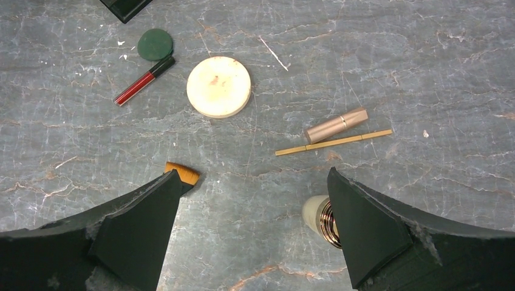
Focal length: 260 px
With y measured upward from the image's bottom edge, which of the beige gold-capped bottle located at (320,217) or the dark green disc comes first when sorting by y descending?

the dark green disc

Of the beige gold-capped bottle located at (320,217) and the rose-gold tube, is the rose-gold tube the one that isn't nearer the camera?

yes

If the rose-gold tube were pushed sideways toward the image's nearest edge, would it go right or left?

right

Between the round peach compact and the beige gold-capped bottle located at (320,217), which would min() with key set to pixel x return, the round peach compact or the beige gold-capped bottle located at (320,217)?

the round peach compact

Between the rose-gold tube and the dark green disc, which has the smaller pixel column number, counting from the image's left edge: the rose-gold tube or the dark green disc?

the dark green disc

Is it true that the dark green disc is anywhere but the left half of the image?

no

